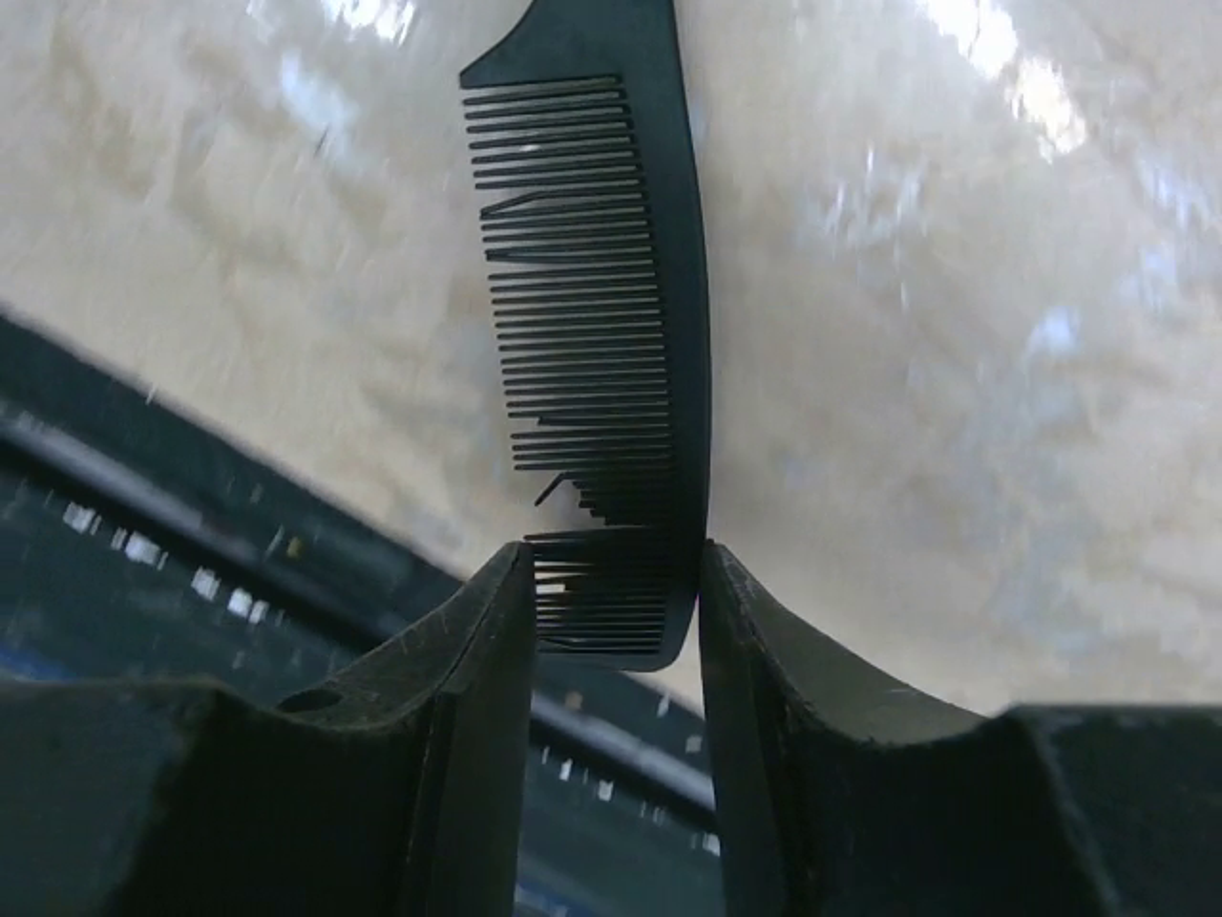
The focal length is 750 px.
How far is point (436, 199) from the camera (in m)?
0.129
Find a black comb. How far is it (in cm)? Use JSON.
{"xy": [579, 132], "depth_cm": 12.0}
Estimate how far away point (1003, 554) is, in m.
0.165
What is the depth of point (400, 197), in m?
0.130
